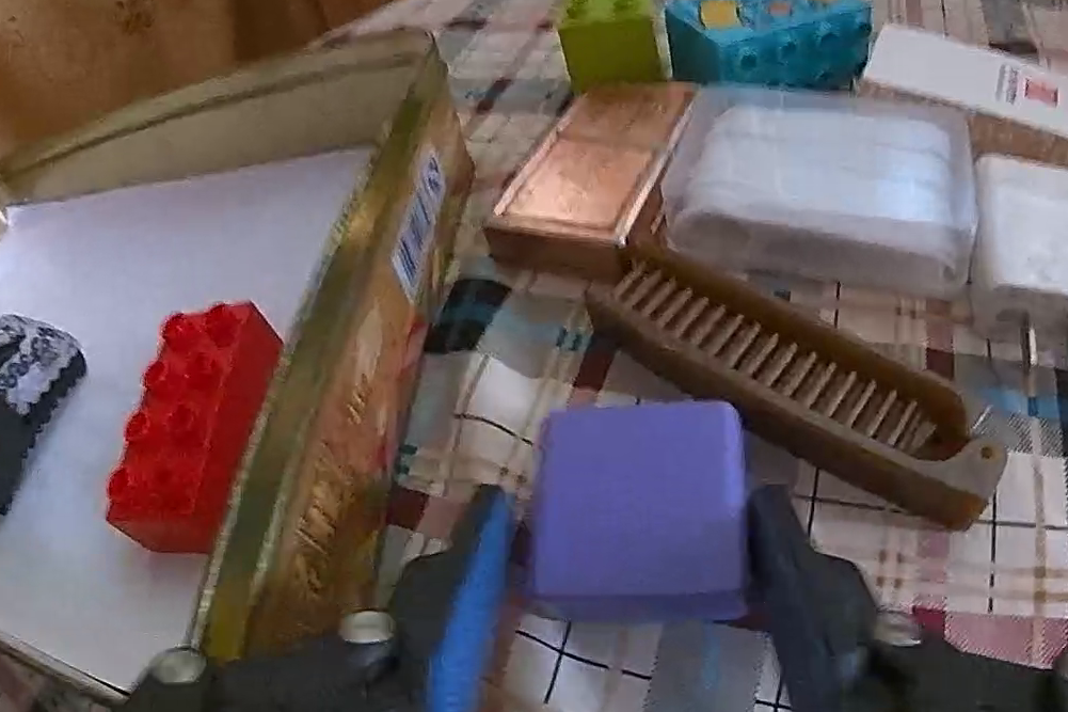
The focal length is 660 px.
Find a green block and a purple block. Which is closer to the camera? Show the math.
Green block: pixel (608, 43), depth: about 20.1 cm
Purple block: pixel (638, 524), depth: about 11.0 cm
Comparison: 11.0 < 20.1
Closer: purple block
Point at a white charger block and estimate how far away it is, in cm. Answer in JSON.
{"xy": [1041, 246], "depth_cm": 13.2}
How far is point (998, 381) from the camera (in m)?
0.135
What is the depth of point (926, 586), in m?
0.112
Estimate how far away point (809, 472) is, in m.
0.131
